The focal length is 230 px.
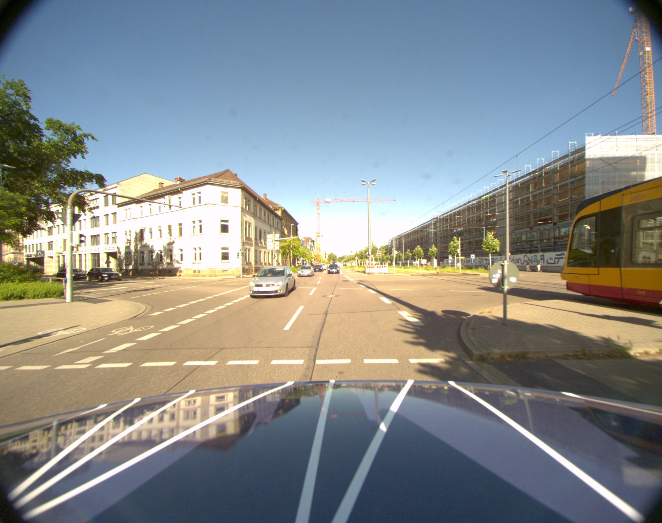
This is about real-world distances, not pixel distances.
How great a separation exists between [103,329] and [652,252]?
47.4ft

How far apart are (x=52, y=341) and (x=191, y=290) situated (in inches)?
375

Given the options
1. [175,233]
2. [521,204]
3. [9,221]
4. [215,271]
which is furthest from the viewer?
[521,204]

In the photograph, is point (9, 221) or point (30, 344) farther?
point (9, 221)

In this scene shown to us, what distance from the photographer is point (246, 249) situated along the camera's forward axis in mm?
33588

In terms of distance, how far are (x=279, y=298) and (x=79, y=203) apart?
2896 centimetres

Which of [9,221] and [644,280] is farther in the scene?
[9,221]

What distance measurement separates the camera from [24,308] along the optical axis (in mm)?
9504

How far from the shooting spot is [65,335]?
6138mm

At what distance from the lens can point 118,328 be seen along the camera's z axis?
670 cm

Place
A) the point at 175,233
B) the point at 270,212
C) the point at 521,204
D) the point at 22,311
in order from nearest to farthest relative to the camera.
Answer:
the point at 22,311, the point at 175,233, the point at 270,212, the point at 521,204

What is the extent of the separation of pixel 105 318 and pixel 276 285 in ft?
19.2

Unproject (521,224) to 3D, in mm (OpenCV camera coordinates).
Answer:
(45385, -9428, 55635)

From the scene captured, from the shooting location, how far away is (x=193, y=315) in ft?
26.6

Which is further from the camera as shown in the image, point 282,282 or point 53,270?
point 53,270

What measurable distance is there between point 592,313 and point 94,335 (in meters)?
13.1

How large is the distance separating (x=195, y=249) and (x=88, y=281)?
10633 millimetres

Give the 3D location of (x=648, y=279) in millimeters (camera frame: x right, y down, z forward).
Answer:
(7384, 358, 5435)

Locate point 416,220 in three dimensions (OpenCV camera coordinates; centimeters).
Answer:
(1039, -540, 2850)

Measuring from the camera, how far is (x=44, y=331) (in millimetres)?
6393

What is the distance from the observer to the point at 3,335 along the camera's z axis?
607cm

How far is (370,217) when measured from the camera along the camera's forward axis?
3088 cm

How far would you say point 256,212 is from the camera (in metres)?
38.2
